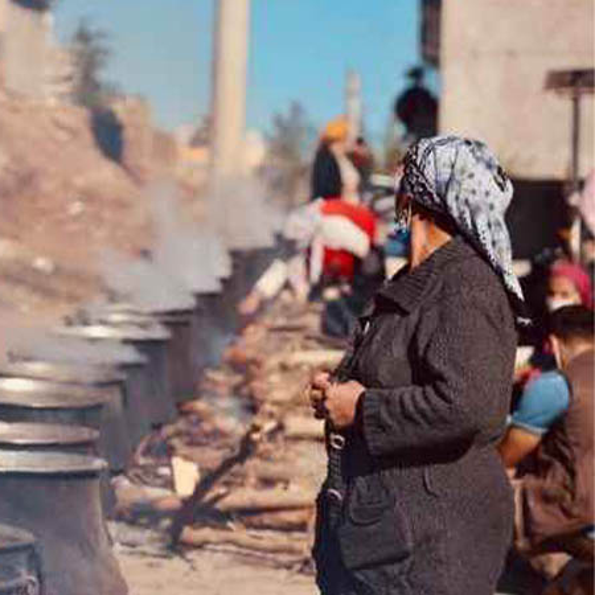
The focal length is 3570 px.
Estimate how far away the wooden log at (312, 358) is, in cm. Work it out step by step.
Endpoints: (281, 359), (342, 358)
Real size: about 33.4 cm
Size in pixels = sqrt((342 - 281)^2 + (359 - 358)^2) = 61 px
Distance from the camera = focal length * real size / size in pixels = 3570 * 33.4 / 61 = 1954.7 cm
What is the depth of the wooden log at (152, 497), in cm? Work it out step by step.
Endpoints: (115, 499), (181, 502)
Real size: about 30.9 cm
Size in pixels = sqrt((181 - 115)^2 + (502 - 499)^2) = 66 px
Distance from the camera = focal length * real size / size in pixels = 3570 * 30.9 / 66 = 1671.4 cm
